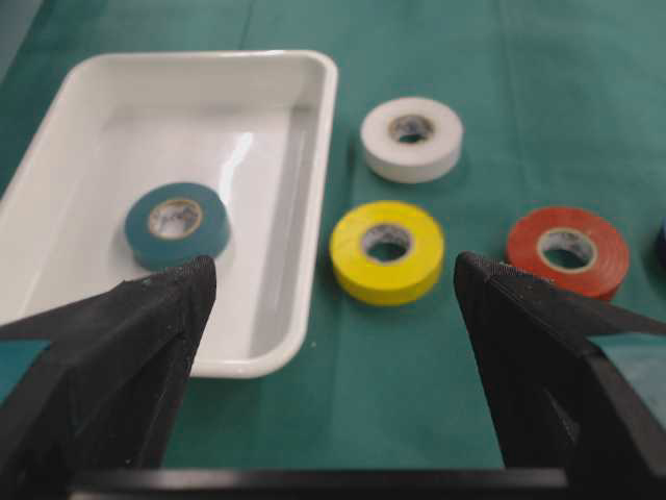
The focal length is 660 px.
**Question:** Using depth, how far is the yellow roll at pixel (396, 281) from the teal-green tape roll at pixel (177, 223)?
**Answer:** 6.4 inches

